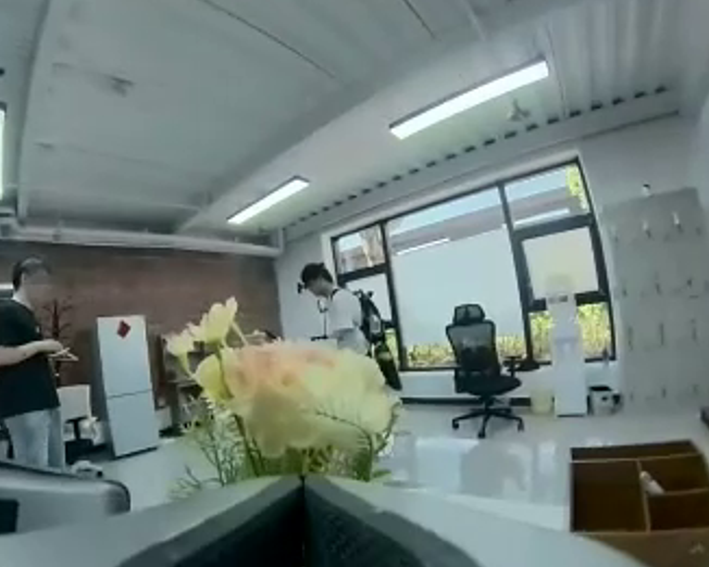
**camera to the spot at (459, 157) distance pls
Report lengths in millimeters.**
3690 mm

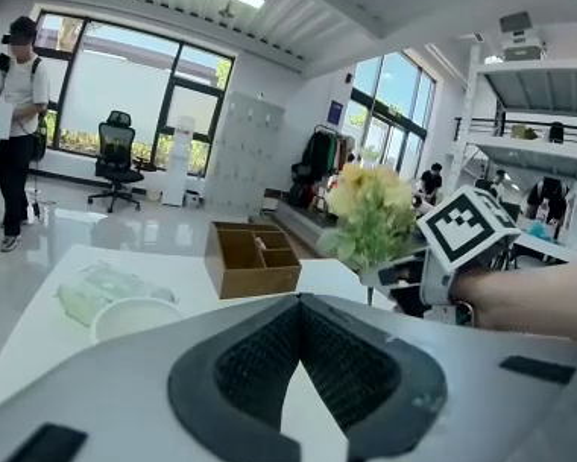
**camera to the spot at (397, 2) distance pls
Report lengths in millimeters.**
1374 mm

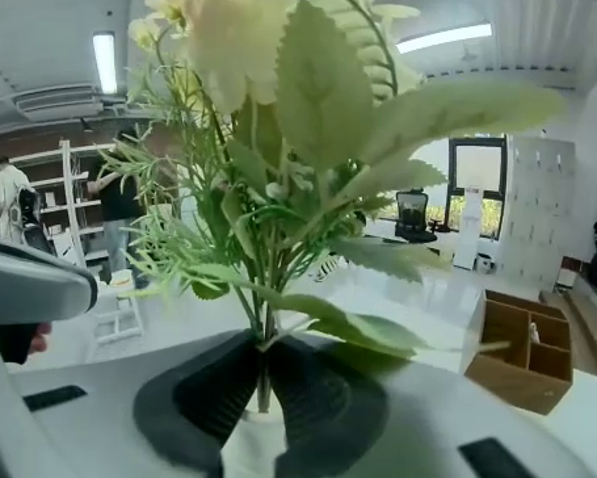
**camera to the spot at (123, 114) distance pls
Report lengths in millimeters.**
2125 mm

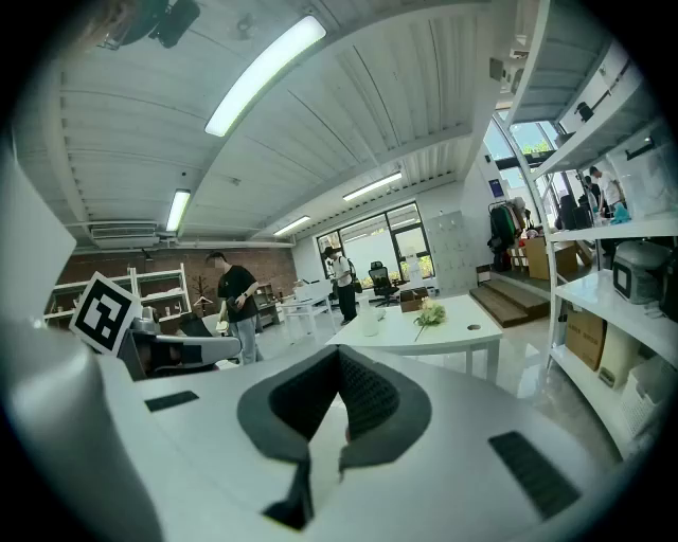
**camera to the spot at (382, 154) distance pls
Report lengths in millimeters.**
2241 mm

